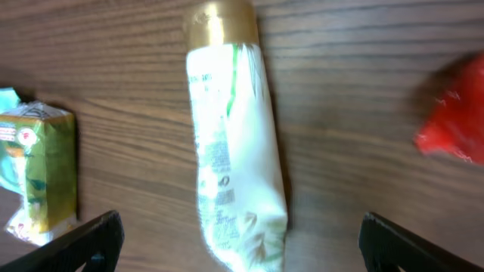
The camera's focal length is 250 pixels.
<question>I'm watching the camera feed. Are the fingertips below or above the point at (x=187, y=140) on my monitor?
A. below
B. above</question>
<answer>A</answer>
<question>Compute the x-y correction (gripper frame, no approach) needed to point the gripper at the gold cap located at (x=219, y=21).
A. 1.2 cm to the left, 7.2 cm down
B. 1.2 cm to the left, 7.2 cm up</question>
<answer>B</answer>
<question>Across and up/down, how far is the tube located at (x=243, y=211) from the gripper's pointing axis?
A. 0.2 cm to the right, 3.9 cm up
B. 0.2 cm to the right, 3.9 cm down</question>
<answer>B</answer>
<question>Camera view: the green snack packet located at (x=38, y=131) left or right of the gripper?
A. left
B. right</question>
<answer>A</answer>
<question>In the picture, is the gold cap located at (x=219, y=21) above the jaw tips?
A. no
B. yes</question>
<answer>B</answer>
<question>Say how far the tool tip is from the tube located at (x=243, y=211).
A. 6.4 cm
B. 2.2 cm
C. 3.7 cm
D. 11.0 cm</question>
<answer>A</answer>
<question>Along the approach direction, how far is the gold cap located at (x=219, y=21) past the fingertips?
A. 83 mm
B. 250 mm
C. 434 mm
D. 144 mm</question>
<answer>A</answer>
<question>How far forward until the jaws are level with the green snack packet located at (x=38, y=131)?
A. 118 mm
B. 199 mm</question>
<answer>A</answer>
